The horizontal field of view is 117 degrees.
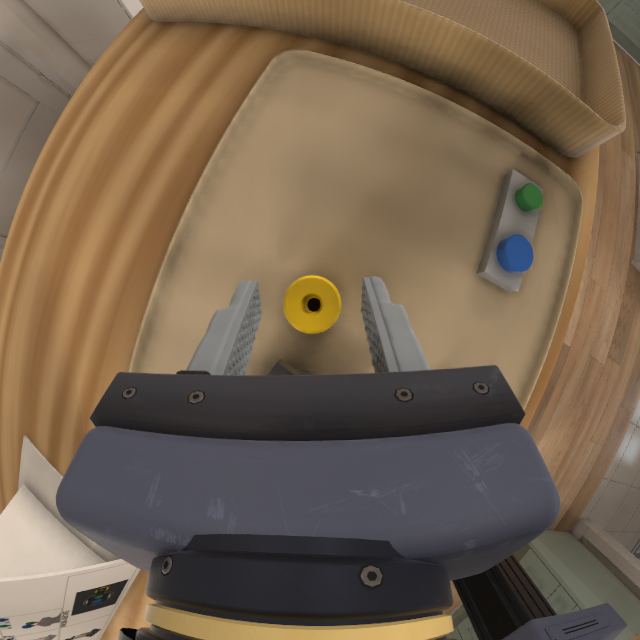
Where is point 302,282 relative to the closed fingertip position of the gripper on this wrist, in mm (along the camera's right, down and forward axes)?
(-5, -7, 6)

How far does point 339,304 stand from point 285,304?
2.9 centimetres

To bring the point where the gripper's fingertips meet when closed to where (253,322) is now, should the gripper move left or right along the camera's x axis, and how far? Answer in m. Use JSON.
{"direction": "left", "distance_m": 0.026}

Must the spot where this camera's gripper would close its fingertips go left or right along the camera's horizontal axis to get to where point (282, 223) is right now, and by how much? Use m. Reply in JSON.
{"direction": "left", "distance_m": 0.021}

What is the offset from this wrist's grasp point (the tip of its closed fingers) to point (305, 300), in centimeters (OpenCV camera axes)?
(-0.3, 0.2, 1.6)

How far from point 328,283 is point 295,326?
0.097ft

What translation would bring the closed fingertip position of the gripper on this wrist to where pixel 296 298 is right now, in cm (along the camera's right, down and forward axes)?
(-0.8, 0.1, 0.6)

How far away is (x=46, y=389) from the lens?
0.221m

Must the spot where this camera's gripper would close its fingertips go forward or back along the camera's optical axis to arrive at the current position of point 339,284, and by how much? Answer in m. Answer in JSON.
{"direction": "forward", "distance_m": 0.045}

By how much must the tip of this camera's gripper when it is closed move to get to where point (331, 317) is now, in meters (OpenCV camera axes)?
(0.011, 0.012, 0.006)

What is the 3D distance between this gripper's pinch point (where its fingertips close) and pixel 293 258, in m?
0.055

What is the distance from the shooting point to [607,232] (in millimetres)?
977

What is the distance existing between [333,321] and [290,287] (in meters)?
0.030

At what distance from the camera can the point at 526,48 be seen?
19.3 cm

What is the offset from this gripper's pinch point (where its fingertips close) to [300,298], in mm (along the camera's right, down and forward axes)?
(-6, 1, 6)

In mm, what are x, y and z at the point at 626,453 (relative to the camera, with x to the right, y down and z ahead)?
(1700, 740, 1020)

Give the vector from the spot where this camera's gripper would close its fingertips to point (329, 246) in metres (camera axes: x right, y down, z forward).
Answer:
(0.011, -0.037, 0.044)

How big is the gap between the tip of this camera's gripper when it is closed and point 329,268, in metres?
0.051

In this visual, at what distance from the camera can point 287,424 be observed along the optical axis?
0.065 m

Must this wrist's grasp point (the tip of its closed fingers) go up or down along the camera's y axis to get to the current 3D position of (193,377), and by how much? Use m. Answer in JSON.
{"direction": "down", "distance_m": 0.028}
